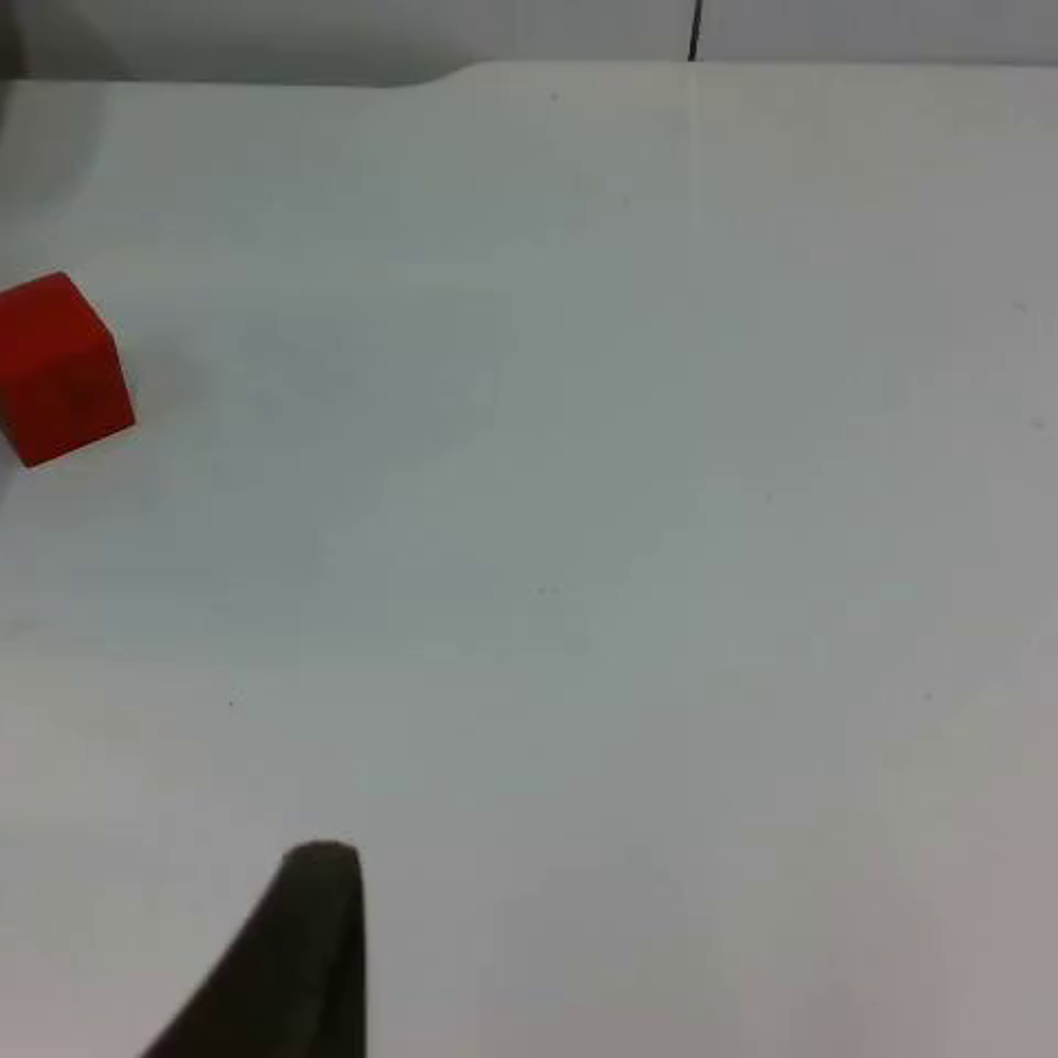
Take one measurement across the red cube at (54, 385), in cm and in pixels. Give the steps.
True size ≈ 6.7 cm
Opposite edges: (15, 287), (79, 447)
Apparent size = sqrt((79 - 15)^2 + (447 - 287)^2) = 172 px
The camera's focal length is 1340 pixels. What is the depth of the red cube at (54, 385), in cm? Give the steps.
Depth = focal length * true size / apparent size = 1340 * 6.7 / 172 = 52.2 cm
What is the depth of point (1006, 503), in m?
0.521
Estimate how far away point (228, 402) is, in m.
0.570
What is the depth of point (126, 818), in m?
0.444
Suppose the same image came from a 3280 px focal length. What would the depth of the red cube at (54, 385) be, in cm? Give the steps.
Depth = focal length * true size / apparent size = 3280 * 6.7 / 172 = 127.8 cm
